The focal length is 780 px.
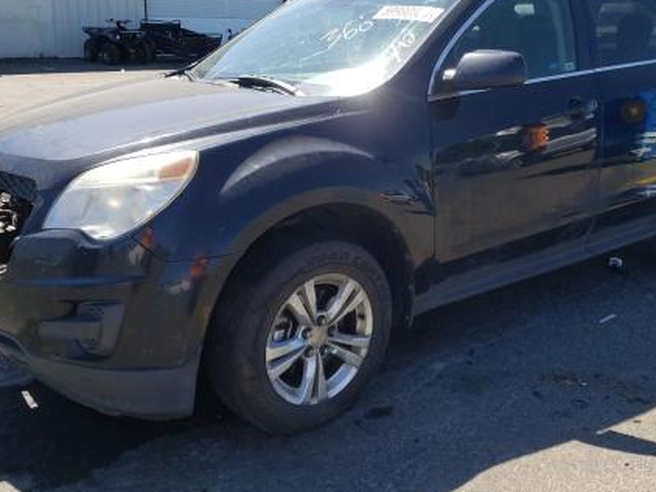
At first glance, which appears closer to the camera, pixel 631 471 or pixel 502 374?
pixel 631 471

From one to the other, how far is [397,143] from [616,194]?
5.42 feet

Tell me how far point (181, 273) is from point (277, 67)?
1542 millimetres

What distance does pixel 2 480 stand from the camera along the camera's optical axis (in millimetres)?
2900

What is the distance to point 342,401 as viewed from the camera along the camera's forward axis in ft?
10.7

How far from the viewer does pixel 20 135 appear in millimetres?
3252

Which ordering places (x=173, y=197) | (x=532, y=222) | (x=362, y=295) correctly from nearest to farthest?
(x=173, y=197) < (x=362, y=295) < (x=532, y=222)

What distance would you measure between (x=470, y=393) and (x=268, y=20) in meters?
2.44

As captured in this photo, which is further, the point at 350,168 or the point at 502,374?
the point at 502,374

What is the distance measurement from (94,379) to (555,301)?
9.30 ft

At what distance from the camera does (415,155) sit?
3287 millimetres

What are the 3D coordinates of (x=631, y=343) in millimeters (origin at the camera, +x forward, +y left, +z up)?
(4025, -1578, -508)

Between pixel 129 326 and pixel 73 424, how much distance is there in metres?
0.83

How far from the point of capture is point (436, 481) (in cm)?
287

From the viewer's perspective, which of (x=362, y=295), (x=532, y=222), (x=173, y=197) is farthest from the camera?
(x=532, y=222)

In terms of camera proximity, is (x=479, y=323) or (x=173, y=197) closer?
(x=173, y=197)

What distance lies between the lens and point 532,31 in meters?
3.88

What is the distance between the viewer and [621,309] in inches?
177

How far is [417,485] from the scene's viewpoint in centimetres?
285

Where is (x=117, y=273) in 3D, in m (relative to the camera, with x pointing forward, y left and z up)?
(2.64, 0.69, -0.09)

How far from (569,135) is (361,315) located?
1.50m

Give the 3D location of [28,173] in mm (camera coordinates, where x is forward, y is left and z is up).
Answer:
(2907, 1088, 268)

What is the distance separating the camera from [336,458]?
3.03 meters
